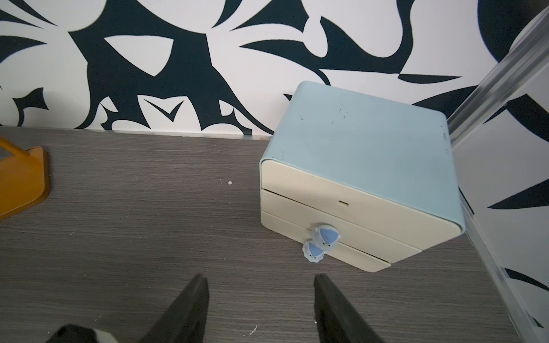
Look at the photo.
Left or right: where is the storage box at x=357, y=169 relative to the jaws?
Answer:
Right.
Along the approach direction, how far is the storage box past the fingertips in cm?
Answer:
Approx. 9.4 centimeters.
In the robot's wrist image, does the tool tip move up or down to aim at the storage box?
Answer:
Up.
